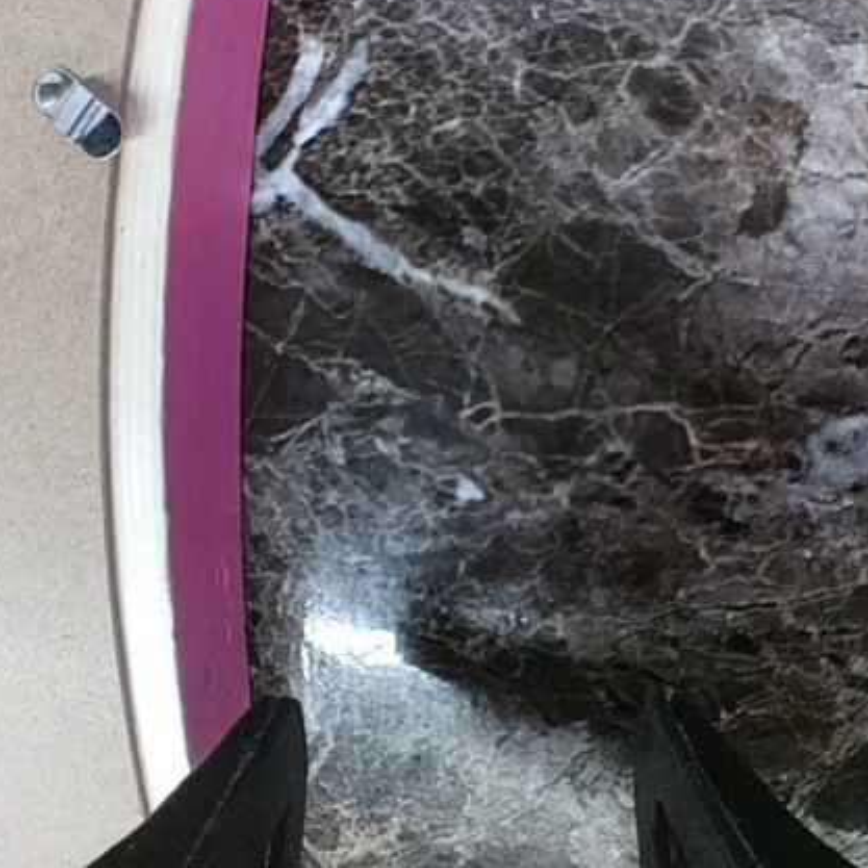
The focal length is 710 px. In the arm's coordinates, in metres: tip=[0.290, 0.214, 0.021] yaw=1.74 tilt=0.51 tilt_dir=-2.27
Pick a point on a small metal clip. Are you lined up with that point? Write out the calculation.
Small metal clip: pixel (63, 98)
Spot straight below the gripper: (497, 694)
Offset right in the picture ≈ -0.061 m
Offset up in the picture ≈ 0.095 m
Picture right, in the arm's axes = (cos(yaw), sin(yaw)) = (cos(1.74), sin(1.74)) = (-0.168, 0.986)
Picture up, in the arm's axes = (-sin(yaw), cos(yaw)) = (-0.986, -0.168)
Move = offset right * picture right + offset up * picture up = -0.061 * (-0.168, 0.986) + 0.095 * (-0.986, -0.168) = (-0.083, -0.076) m
New position = tip + move = (0.290, 0.214) + (-0.083, -0.076) = (0.207, 0.138) m
Distance to move = sqrt((-0.083)^2 + (-0.076)^2) = 0.113 m
Lined up (within 0.02 m)? 0.113 >= 0.02, so no
